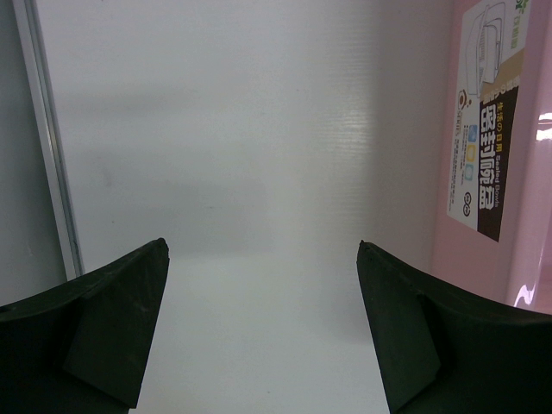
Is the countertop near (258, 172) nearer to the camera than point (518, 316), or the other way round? Looks like point (518, 316).
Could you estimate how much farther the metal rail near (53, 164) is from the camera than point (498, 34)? Just about 0.104 m.
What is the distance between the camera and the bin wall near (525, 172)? It's 0.159 m away.
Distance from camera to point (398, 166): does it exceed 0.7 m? no
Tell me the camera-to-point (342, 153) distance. I'd say 0.296 m.
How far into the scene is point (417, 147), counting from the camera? I'd estimate 0.294 m.
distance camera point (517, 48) It's about 0.182 m away.
